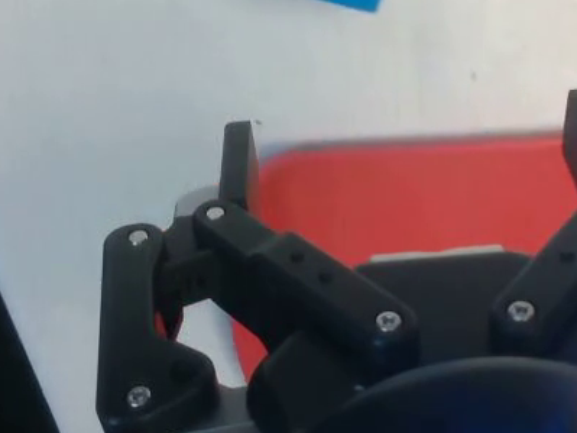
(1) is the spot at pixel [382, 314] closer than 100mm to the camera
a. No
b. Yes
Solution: a
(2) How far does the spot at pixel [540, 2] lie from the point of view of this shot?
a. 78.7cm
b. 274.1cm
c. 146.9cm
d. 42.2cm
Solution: d
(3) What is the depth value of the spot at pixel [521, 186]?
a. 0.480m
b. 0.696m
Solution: a
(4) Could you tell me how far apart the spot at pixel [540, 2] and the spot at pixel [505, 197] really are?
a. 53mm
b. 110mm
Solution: b
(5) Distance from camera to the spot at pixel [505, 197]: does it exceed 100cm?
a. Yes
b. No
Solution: b
